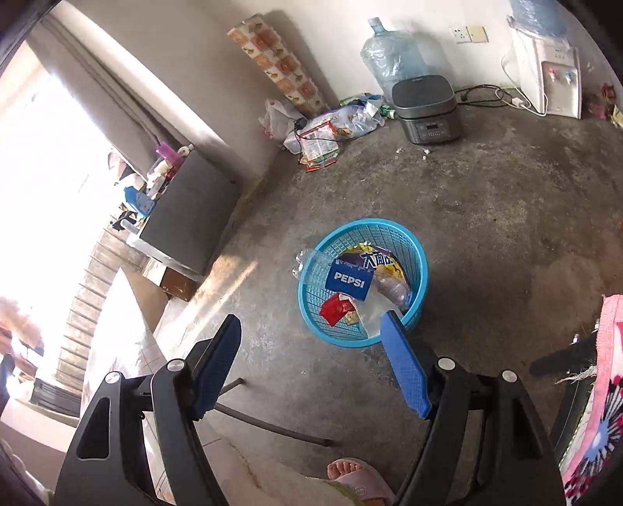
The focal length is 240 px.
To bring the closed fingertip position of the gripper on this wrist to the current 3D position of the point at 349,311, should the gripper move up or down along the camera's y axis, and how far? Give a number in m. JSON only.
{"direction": "down", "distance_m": 0.080}

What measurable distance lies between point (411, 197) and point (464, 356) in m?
0.500

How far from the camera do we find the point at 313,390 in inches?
22.93

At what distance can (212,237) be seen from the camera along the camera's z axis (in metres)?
1.229

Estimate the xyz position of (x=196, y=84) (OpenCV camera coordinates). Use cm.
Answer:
(-59.4, -91.1, 90.7)

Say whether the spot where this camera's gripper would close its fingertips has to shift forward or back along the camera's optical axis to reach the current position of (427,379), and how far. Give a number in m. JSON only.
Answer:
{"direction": "back", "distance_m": 0.063}

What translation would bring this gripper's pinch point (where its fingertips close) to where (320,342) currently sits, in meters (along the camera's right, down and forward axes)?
(0.031, 0.203, 0.517)

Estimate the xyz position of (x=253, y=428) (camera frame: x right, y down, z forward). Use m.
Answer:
(-0.180, 0.548, 0.612)

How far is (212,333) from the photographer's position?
92.9 centimetres

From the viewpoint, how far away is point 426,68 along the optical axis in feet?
2.410

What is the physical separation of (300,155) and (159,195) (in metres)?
0.768

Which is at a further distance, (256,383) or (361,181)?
(361,181)

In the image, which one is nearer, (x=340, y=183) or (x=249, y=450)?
(x=249, y=450)

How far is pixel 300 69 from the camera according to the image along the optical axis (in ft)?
3.414

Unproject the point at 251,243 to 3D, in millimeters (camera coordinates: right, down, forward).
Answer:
(-261, -63, 1060)

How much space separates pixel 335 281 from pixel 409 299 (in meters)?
0.153

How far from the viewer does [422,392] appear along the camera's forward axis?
2.50 inches

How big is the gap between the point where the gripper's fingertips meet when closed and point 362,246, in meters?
0.366

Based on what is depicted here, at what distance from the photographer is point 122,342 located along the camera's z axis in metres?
0.259

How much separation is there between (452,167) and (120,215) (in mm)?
2155

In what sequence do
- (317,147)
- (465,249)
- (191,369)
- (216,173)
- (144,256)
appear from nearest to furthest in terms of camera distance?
(191,369) → (465,249) → (317,147) → (216,173) → (144,256)

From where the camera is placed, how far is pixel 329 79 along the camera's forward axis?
1154mm

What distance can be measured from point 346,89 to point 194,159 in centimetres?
98.1

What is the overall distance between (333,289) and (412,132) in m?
0.677

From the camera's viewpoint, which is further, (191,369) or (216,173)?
(216,173)

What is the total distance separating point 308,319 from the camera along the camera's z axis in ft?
1.450

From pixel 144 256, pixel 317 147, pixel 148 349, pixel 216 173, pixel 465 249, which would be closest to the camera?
pixel 148 349
